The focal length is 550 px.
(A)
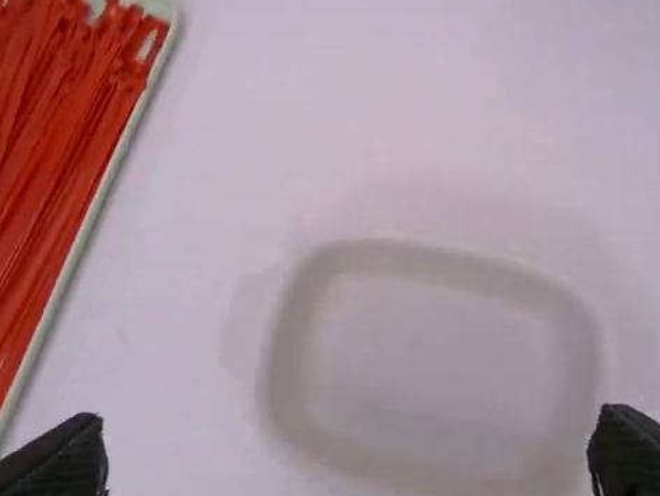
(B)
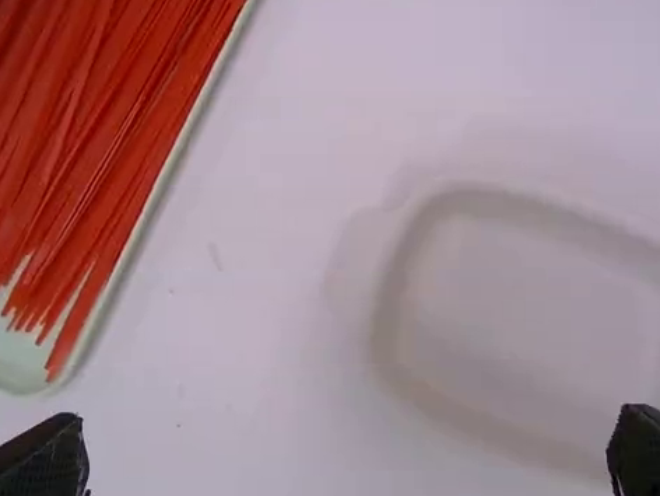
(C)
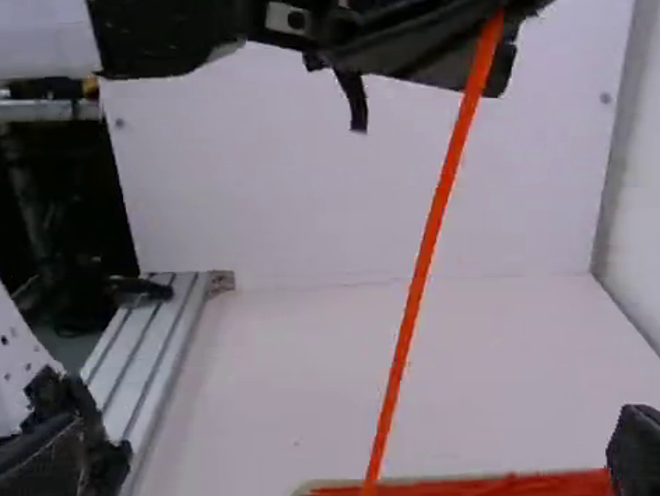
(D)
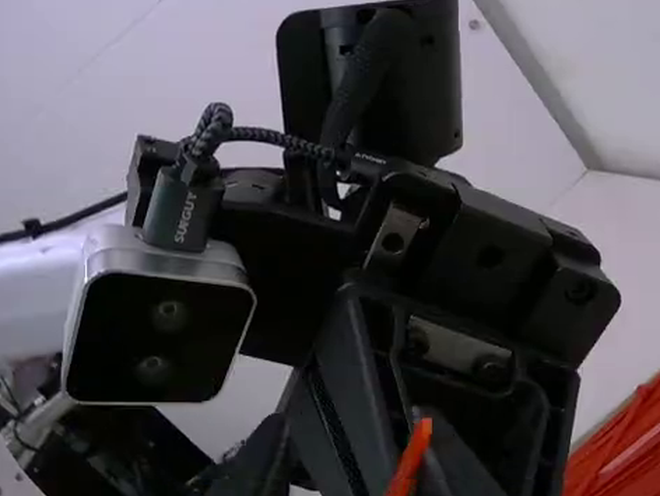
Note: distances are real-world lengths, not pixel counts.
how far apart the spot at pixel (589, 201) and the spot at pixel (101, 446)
180.3 centimetres

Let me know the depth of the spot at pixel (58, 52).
73.0 centimetres

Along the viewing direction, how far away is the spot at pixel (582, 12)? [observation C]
74.8 centimetres

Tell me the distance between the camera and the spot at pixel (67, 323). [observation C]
203.9 centimetres

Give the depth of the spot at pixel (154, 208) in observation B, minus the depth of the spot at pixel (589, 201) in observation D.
-46.3 centimetres

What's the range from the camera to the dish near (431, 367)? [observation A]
33.6 centimetres

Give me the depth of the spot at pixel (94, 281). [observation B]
34.5 centimetres

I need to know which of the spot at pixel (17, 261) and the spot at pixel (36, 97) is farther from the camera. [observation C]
the spot at pixel (17, 261)

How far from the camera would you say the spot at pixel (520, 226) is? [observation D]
13.9 centimetres

